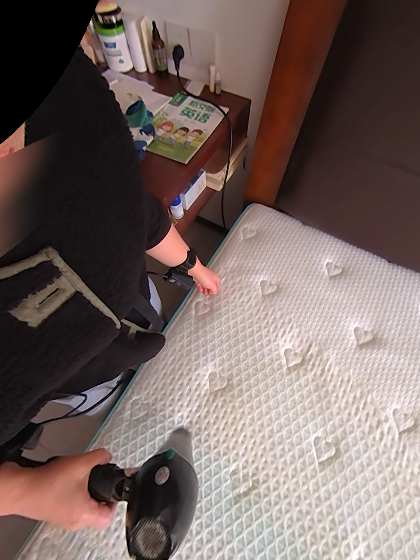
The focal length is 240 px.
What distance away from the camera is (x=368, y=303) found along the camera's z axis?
69.0cm

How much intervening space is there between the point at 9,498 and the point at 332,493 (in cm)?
59.7

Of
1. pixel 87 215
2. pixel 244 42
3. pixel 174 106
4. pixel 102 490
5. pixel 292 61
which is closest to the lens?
pixel 87 215

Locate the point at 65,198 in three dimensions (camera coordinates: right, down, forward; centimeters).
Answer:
(-12.5, -7.0, 20.4)

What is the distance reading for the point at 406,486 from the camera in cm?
52.4

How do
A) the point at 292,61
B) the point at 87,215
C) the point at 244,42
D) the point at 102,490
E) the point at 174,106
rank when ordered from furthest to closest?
1. the point at 174,106
2. the point at 244,42
3. the point at 292,61
4. the point at 102,490
5. the point at 87,215

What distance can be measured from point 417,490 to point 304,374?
1.038 feet

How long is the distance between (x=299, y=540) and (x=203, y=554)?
200 millimetres

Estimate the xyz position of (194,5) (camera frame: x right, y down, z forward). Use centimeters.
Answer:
(-4.3, -76.0, 65.7)

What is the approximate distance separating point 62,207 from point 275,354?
592mm

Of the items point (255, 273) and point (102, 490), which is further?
point (255, 273)

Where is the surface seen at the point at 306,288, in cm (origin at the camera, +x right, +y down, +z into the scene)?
(29.0, 2.5, 71.2)

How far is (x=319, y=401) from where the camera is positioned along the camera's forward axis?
0.594 m

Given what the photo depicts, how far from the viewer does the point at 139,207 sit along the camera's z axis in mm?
274

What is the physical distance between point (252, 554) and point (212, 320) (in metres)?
0.492

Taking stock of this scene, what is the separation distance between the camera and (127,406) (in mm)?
610

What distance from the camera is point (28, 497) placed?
10.84 inches

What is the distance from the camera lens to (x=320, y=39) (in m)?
0.494

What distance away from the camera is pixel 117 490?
317mm

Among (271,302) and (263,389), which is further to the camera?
(271,302)

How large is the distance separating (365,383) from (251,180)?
2.272ft

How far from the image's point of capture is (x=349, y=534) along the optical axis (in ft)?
1.616

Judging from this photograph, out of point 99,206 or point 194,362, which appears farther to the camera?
point 194,362
